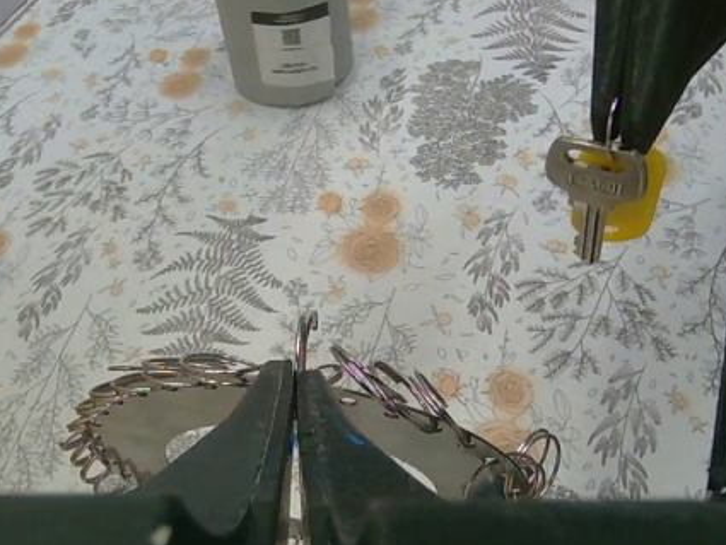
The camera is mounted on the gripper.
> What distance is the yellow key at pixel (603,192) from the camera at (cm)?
18.0
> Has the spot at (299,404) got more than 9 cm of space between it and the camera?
Yep
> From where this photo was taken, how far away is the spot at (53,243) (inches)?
20.0
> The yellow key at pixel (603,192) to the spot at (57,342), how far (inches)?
15.6
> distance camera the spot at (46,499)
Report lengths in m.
0.032
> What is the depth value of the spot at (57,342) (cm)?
45.3
